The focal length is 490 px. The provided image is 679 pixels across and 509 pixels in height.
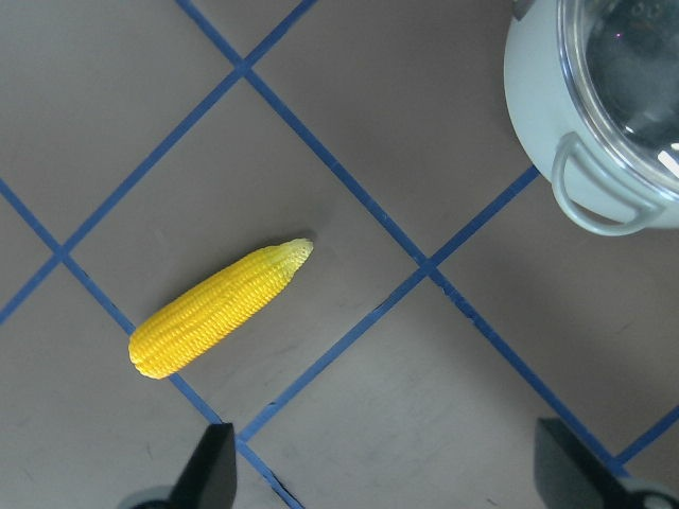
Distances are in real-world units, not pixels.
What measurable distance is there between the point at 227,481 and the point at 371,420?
1.069 ft

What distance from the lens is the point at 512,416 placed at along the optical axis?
1.430 ft

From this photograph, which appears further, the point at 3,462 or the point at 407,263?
the point at 3,462

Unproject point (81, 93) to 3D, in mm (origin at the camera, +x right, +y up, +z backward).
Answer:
(-236, 144, -439)

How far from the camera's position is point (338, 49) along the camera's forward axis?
0.423 meters

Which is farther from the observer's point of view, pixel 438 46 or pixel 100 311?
pixel 100 311

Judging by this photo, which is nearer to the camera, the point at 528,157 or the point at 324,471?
the point at 528,157

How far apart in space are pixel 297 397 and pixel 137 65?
33.0cm

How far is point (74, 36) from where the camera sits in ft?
1.430

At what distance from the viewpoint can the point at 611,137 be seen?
28.2 cm

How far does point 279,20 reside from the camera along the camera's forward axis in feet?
1.391

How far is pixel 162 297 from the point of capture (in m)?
0.450

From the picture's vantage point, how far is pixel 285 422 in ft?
1.476

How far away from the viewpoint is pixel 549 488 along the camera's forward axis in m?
0.136

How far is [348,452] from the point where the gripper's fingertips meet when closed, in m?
0.313

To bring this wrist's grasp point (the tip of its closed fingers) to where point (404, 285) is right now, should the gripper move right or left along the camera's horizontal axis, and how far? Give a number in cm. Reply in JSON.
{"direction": "right", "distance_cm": 4.2}

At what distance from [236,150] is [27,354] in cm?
27.7

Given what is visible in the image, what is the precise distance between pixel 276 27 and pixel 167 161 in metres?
0.152

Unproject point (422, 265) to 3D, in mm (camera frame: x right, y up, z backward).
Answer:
(69, -11, -432)

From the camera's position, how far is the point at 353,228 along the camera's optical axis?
0.434 m

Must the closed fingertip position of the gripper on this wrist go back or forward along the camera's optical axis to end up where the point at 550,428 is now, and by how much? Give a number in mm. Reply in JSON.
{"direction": "back", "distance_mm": 24}

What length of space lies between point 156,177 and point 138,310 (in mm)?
123

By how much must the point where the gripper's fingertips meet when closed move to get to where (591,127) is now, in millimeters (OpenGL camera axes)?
(132, 132, -124)

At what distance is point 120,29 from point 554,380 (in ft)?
1.617

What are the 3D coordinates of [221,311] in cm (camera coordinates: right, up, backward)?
(-10.3, -4.8, -41.1)
